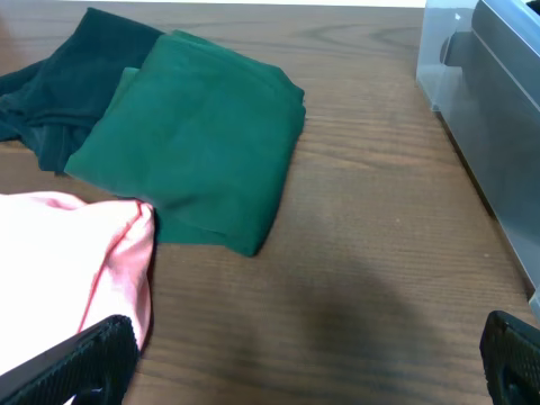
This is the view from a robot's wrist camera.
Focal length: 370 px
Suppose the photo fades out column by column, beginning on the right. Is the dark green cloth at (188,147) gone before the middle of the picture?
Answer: No
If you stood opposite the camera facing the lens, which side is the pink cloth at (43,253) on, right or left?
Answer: Right
